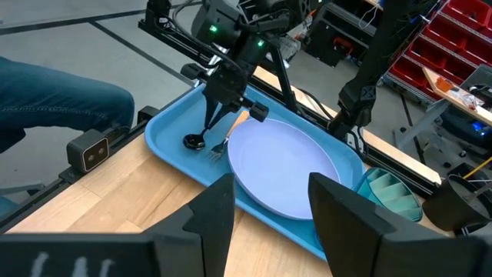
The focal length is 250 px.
State the lateral offset of the black spoon seen at <193, 141> with respect to the gripper tips.
Answer:
Left 11.2 centimeters.
What's the forward offset of the black spoon seen at <193, 141> from the fingertips along the tool axis?
Answer:
34.0 centimeters.
